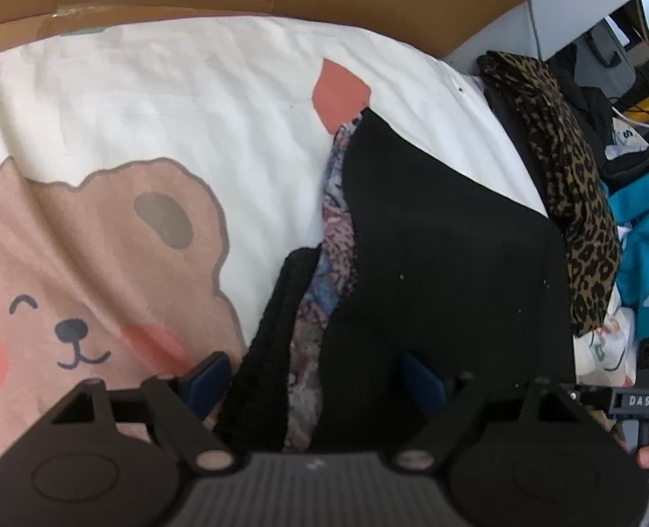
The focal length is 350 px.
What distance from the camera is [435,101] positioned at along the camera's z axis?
25.8 cm

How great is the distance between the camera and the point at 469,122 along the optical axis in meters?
0.270

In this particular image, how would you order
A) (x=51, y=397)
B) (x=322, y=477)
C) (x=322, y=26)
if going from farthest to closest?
(x=322, y=26) > (x=51, y=397) > (x=322, y=477)

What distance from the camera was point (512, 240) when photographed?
0.763ft

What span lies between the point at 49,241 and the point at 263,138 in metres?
0.121

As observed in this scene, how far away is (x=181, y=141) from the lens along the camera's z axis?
150 millimetres

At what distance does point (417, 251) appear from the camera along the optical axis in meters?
0.191

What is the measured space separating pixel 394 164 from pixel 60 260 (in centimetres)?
18.7

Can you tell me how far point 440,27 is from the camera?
0.270 meters

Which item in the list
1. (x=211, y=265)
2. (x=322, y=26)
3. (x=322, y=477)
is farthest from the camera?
(x=322, y=26)

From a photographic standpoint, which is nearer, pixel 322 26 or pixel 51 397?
pixel 51 397

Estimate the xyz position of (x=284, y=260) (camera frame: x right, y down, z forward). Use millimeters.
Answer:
(-18, -2, 157)

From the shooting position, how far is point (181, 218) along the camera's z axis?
0.140m

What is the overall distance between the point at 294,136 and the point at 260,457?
6.67 inches

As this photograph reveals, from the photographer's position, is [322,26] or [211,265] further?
[322,26]

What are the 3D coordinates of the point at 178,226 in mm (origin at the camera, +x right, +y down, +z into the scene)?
(-64, -17, 138)

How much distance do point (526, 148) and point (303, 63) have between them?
240mm

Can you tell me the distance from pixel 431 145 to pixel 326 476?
24.8 cm

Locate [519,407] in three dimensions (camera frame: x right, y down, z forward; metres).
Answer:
(0.053, 0.038, 0.075)

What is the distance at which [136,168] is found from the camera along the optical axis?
135 mm

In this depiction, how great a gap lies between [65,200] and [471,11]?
0.369 metres

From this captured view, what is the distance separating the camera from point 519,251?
233 mm

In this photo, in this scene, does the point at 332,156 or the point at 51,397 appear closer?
the point at 51,397
